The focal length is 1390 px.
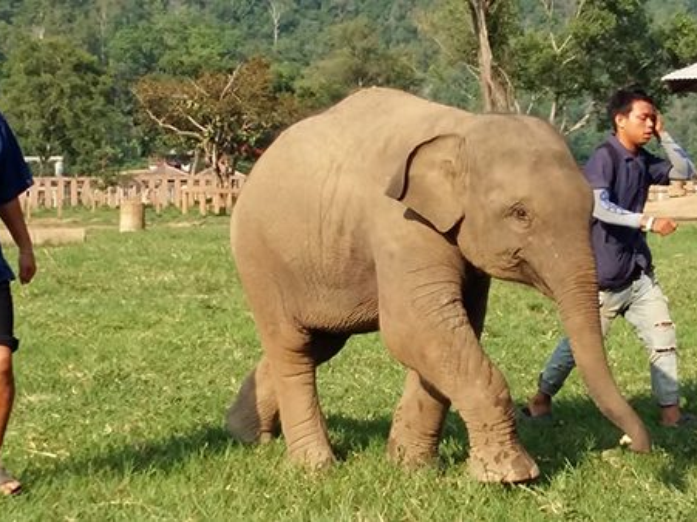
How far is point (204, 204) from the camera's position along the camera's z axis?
143 ft

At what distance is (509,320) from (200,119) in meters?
42.3

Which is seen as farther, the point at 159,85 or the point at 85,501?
the point at 159,85

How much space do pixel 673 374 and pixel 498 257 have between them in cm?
258

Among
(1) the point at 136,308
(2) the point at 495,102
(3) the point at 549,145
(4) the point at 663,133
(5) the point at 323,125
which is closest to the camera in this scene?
(3) the point at 549,145

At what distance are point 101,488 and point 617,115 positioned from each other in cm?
366

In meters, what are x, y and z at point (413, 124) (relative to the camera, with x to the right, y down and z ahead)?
(0.30, -0.63, 6.43)

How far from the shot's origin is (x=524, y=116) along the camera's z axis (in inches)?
240

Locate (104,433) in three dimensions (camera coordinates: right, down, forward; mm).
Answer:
(-1368, 966, 7816)

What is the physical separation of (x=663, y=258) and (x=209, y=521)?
1605 centimetres

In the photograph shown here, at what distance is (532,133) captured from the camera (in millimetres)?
5856

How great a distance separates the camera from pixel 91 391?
9.35 m

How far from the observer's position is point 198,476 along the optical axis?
6.59 m

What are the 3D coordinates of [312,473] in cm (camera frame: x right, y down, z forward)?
(-17, 101, 662)

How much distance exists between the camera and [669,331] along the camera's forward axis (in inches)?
319

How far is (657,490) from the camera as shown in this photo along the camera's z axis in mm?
6020

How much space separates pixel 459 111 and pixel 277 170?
3.66ft

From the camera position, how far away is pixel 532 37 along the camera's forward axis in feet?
190

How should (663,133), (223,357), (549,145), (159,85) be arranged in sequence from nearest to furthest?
(549,145) → (663,133) → (223,357) → (159,85)

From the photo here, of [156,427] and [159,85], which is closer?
[156,427]

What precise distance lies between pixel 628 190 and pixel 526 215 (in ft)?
8.01

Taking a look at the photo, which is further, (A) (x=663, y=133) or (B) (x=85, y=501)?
(A) (x=663, y=133)

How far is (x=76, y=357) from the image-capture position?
36.4ft
